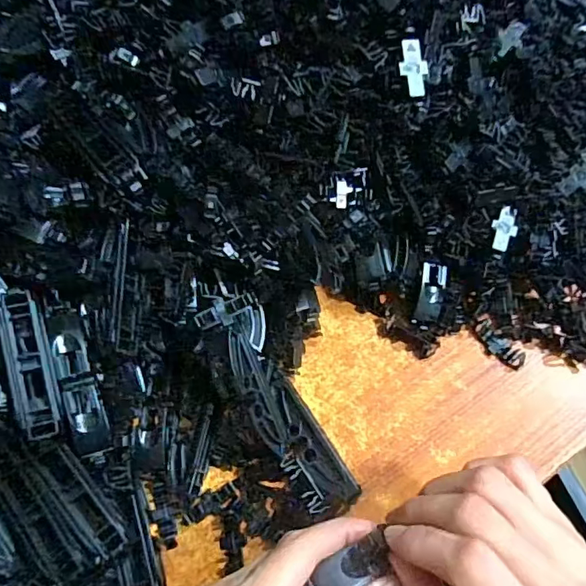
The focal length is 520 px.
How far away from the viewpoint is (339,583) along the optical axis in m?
0.199

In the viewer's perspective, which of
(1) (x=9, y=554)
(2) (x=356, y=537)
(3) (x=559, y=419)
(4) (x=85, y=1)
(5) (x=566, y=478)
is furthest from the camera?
(5) (x=566, y=478)

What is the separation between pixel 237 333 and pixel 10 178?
13.8 cm

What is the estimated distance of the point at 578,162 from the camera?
0.291 metres

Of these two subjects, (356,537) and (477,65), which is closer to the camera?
(356,537)

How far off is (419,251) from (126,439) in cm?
19.2

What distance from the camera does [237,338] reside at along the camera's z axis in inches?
10.45

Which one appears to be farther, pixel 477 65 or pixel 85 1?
pixel 85 1

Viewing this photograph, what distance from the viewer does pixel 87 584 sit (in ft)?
0.819

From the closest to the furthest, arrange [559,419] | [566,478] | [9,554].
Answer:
[9,554] → [559,419] → [566,478]

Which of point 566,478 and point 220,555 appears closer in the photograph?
point 220,555

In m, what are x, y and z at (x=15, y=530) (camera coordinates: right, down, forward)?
(-0.131, 0.114, 0.253)

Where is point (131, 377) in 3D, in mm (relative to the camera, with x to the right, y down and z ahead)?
(-86, 47, 285)

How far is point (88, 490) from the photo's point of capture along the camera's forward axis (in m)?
0.260

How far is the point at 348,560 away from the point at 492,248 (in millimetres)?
177

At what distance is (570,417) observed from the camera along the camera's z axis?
27.4 cm

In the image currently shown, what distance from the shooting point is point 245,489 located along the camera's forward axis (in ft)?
0.922

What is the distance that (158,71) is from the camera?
0.907 feet

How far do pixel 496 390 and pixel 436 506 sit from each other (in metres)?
0.115

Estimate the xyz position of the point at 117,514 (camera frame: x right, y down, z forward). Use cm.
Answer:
(-8.8, 11.4, 26.5)

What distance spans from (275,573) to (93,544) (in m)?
0.112

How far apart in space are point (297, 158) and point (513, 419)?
0.185m

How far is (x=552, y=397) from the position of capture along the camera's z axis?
0.920ft
